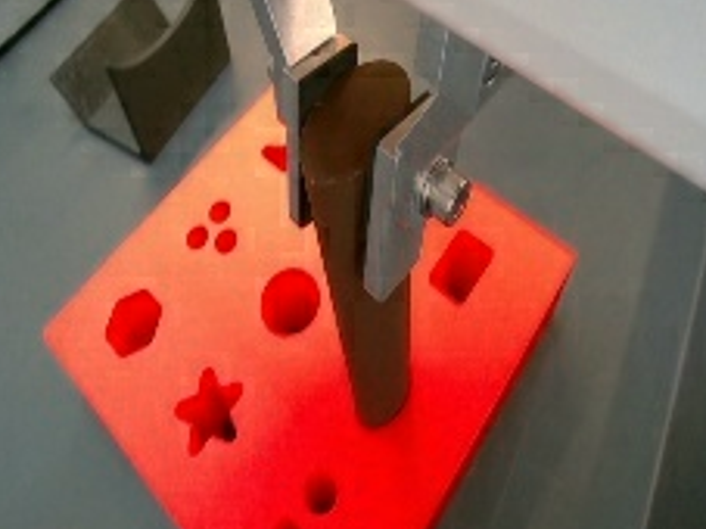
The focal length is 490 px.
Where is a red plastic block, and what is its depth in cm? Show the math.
Position in the image: (231, 406)
Opposite edges: (98, 277), (454, 481)
Span in the image = √((454 − 98)² + (481 − 277)²) = 410 px
True span ≈ 23.2 cm
Distance = focal length × true span ÷ span in the image = 490 × 23.2 ÷ 410 = 27.7 cm
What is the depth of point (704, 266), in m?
0.325
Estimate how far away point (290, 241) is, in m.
0.306
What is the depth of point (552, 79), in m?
0.067
